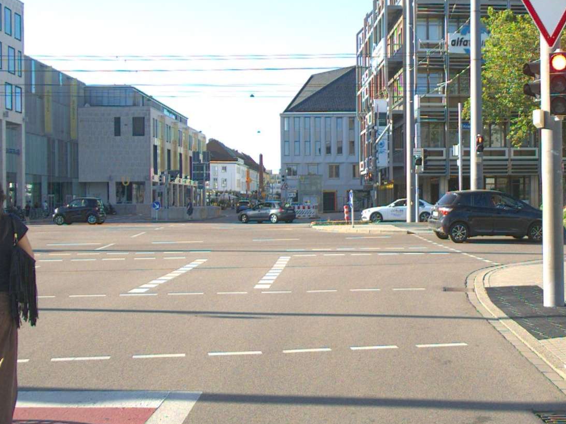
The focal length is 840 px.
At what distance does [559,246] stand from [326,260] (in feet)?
25.7

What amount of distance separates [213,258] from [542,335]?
476 inches

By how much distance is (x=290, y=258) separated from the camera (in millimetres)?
19756

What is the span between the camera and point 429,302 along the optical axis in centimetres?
1172

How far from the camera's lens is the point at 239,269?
677 inches

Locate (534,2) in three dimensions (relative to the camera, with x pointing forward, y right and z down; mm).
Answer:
(10887, 3353, -2679)

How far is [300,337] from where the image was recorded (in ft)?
29.4

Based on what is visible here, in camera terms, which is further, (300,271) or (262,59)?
(262,59)

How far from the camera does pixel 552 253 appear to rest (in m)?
20.5

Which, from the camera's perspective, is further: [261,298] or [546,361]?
[261,298]

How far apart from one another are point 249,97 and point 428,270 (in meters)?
22.2

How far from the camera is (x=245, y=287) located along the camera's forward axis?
13625 millimetres

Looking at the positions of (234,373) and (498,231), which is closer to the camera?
(234,373)

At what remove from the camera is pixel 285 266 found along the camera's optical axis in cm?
1782

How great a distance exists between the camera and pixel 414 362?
7593 millimetres

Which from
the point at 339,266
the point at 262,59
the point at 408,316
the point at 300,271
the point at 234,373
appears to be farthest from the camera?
the point at 262,59

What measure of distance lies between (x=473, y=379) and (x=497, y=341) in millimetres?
1901

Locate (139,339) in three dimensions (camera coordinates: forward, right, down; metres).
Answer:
(8.92, -1.48, 1.26)

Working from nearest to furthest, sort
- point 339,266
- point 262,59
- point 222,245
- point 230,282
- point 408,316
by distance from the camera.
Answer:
point 408,316 → point 230,282 → point 339,266 → point 222,245 → point 262,59

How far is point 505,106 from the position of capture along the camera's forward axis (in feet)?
187

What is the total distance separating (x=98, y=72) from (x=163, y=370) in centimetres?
3112

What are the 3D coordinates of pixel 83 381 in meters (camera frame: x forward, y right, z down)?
(7.04, -1.60, 1.30)

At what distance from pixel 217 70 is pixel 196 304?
26335 mm
